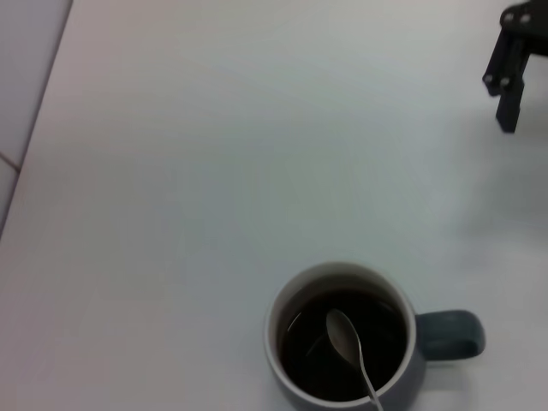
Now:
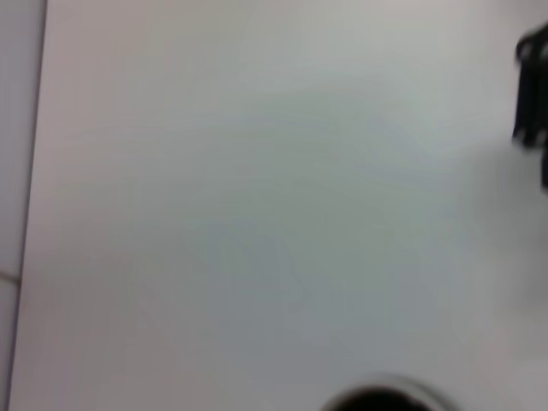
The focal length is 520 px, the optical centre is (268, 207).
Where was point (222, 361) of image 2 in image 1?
[203, 253]
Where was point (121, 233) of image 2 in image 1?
[126, 132]
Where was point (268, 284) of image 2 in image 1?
[258, 194]
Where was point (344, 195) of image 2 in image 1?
[341, 129]
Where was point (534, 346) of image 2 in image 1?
[483, 273]
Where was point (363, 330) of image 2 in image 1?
[336, 243]
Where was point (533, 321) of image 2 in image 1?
[486, 253]
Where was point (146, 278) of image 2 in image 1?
[145, 174]
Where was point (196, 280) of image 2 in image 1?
[191, 182]
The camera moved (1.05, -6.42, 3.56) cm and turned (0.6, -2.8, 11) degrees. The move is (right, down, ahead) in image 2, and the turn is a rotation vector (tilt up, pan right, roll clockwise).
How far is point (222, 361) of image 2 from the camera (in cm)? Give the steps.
Match in image 1: (203, 253)
Lens distortion: small
Corrected for the turn = (203, 253) rotated by (-0.6, 2.8, -11) degrees = (239, 267)
Parallax in y = 267 - 361 = -94 px
Pixels from centre = 267 - 207 = 60 px
Depth = (focal length · move down - pixels from centre · move ahead) / parallax = (520 · (-6.42) - 60 · 3.56) / (-94) = (-3338.4 - 213.6) / (-94) = -3552 / (-94) = 37.8 cm
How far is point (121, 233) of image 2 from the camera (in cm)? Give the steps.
Match in image 1: (126, 132)
Lens distortion: small
Corrected for the turn = (126, 132) rotated by (-0.6, 2.8, -11) degrees = (142, 164)
Parallax in y = 164 - 233 = -69 px
Pixels from centre = 164 - 207 = -43 px
Depth = (focal length · move down - pixels from centre · move ahead) / parallax = (520 · (-6.42) - (-43) · 3.56) / (-69) = (-3338.4 - (-153.08)) / (-69) = -3185.32 / (-69) = 46.2 cm
